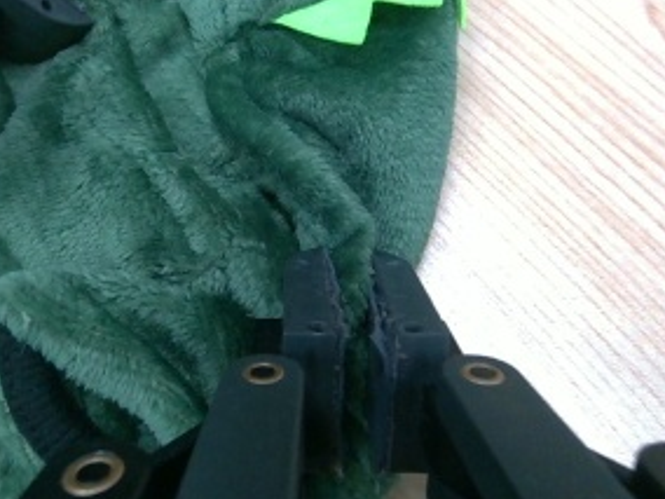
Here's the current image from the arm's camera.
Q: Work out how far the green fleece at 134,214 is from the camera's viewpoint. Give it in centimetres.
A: 9.7 cm
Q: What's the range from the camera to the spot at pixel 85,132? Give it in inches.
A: 4.3 in
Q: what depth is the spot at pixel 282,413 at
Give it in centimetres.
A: 6.0 cm
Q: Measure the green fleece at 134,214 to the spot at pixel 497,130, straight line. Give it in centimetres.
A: 8.6 cm
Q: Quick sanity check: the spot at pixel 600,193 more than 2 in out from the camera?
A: Yes
